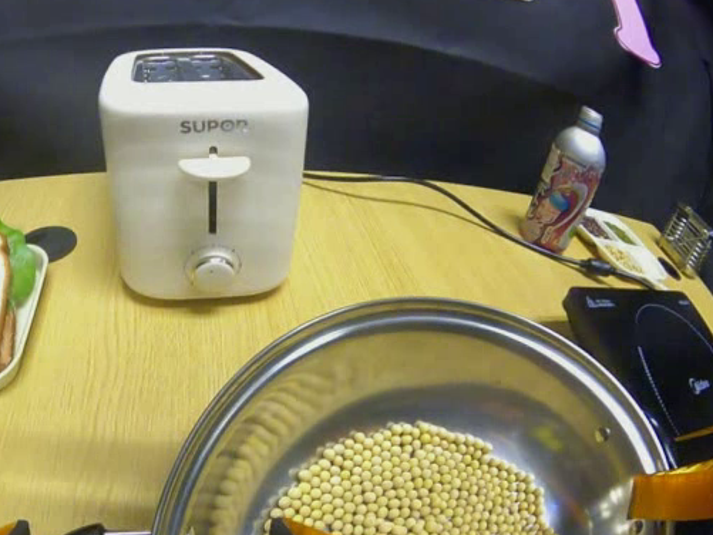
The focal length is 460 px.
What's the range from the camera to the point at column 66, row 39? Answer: ~35.8 cm.
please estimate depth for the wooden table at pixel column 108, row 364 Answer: ~22.2 cm.
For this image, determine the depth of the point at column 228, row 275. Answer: ~25.7 cm.
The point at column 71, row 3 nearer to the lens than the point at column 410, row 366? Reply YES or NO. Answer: NO.
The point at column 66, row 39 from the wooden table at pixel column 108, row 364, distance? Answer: ~40.2 cm.
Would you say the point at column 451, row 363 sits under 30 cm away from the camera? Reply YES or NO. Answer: YES.
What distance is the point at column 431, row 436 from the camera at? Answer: ~22.6 cm.
